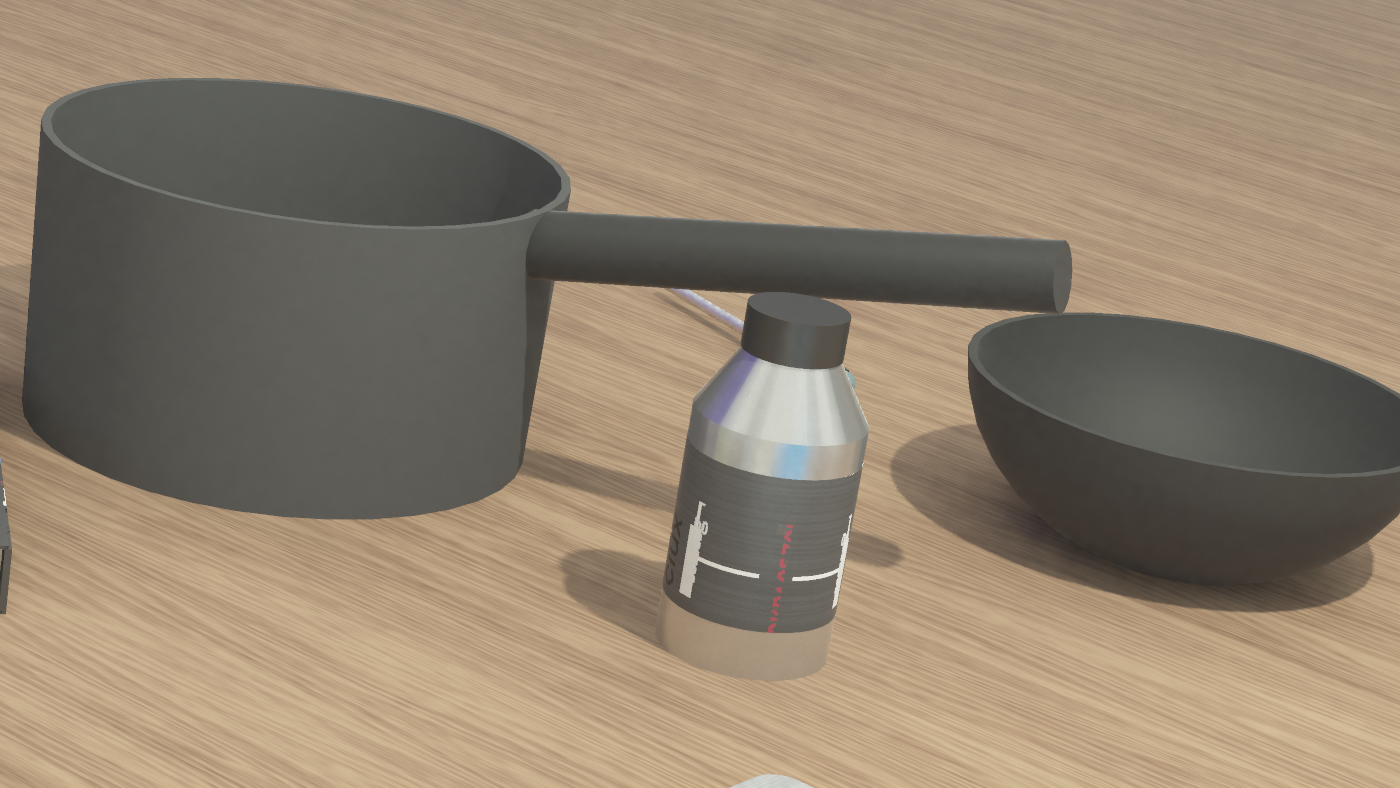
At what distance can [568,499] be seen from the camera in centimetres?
106.0

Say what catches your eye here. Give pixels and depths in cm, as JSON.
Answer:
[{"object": "bowl", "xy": [1192, 417], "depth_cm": 116.2}]

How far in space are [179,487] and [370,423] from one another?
0.203 feet

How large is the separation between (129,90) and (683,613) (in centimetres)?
29.1

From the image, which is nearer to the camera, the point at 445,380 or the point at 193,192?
the point at 445,380

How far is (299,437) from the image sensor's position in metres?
0.998

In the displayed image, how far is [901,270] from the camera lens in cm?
97.9

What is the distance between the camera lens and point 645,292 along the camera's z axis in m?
1.295

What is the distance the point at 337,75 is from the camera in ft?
5.105

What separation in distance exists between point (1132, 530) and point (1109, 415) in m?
0.123

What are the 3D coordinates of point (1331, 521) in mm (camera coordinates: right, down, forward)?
(200, 40, 1036)

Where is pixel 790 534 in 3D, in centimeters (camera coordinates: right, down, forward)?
(2.6, 4.0, 93.0)

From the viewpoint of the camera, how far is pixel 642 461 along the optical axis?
1.106 m

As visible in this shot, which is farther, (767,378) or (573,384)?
(573,384)

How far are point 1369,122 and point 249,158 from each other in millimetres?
879

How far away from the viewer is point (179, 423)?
3.276 feet

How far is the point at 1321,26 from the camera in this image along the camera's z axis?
2095mm

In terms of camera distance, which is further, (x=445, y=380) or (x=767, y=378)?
(x=445, y=380)
